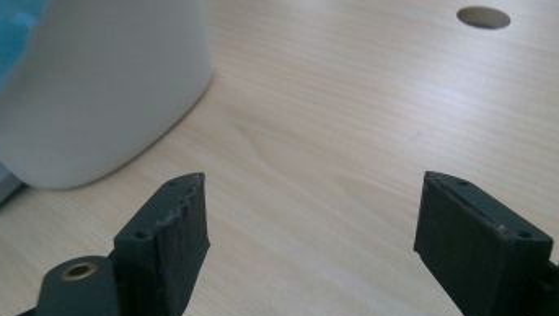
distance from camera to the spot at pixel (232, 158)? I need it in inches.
It's 9.5 in away.
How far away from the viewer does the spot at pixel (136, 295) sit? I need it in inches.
2.7 in from the camera.
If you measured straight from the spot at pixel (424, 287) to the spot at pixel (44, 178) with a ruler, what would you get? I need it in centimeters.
That's roughly 22.8 cm.
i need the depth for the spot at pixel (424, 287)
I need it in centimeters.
That's 17.7 cm.
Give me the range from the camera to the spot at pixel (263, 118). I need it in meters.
The depth is 0.268 m.
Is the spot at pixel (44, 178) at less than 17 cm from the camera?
no
